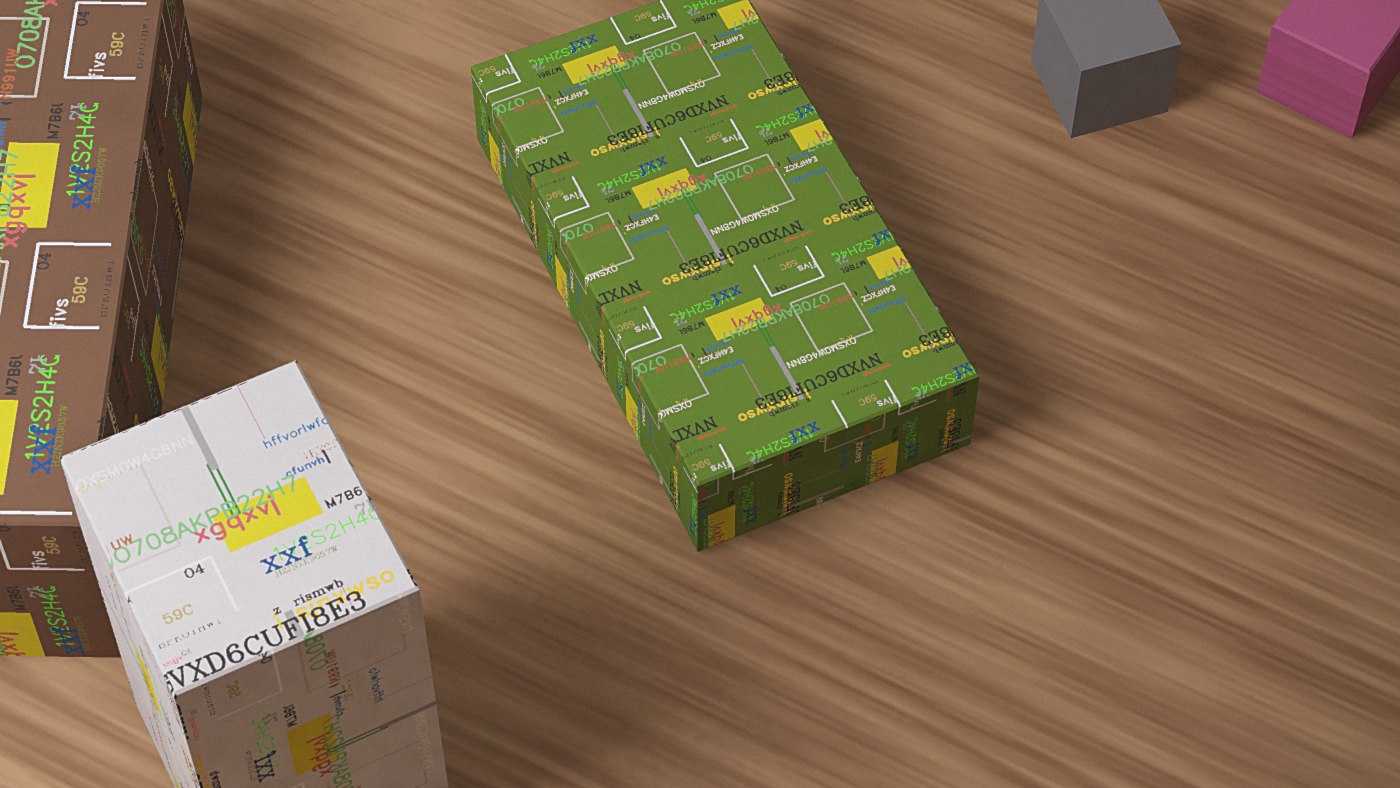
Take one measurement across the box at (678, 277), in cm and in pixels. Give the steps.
True span ~ 9.6 cm
Edge pixels: (579, 330), (859, 181)
Span in the image = sqrt((859 - 579)**2 + (330 - 181)**2) = 317 px
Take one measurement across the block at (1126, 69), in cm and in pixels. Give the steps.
True span ~ 4.7 cm
Edge pixels: (1035, 69), (1176, 69)
Span in the image = 1176 - 1035 = 141 px
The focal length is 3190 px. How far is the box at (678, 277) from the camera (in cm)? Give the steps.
Distance = focal length * true span / span in the image = 3190 * 9.6 / 317 = 96.6 cm
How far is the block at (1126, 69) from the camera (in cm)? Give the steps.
Distance = focal length * true span / span in the image = 3190 * 4.7 / 141 = 106.3 cm
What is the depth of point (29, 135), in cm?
92.3
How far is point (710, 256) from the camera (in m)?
0.944
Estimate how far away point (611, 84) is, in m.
0.980
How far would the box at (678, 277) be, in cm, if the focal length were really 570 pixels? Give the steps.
Distance = focal length * true span / span in the image = 570 * 9.6 / 317 = 17.3 cm
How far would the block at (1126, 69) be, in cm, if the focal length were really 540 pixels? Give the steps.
Distance = focal length * true span / span in the image = 540 * 4.7 / 141 = 18.0 cm
